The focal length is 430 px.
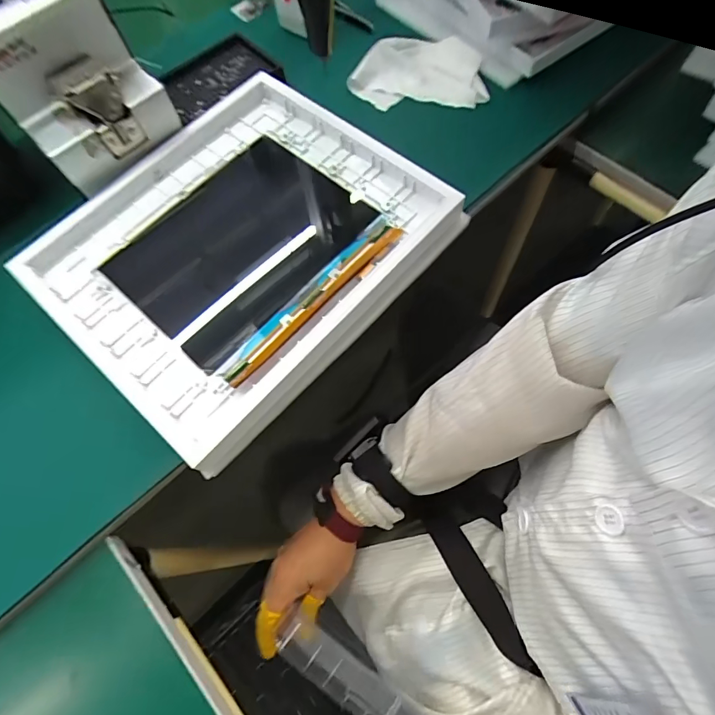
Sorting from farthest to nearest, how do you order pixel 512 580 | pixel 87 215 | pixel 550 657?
pixel 87 215 > pixel 512 580 > pixel 550 657

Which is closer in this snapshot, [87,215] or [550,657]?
[550,657]

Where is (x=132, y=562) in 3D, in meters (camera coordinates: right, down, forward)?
(-0.181, 0.165, 0.345)

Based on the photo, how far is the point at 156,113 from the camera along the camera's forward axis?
16.59 inches

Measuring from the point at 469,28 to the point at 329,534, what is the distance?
0.57m

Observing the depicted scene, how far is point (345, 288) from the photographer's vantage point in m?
0.37

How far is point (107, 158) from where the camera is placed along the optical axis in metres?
0.41

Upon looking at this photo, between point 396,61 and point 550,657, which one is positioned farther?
point 396,61

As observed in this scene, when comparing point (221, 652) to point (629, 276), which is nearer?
point (629, 276)

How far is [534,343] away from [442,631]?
28.2 centimetres

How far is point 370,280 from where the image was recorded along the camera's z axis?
0.36 m

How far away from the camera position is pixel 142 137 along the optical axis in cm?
41.5

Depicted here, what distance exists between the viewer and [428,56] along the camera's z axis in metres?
0.48

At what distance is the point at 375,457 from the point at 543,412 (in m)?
0.17

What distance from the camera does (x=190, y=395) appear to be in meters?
0.35

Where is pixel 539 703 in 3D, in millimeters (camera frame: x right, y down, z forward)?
(159, 302, 372)

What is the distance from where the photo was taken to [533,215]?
63.3 cm

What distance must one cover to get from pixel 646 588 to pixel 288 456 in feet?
1.30

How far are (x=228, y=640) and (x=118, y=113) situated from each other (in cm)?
73.2

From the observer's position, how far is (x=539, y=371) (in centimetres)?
33.7

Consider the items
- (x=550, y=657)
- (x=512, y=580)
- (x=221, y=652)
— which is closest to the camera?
(x=550, y=657)

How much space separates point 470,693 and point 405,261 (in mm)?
391

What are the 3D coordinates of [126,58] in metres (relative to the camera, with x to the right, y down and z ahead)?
(-0.215, -0.277, 0.402)
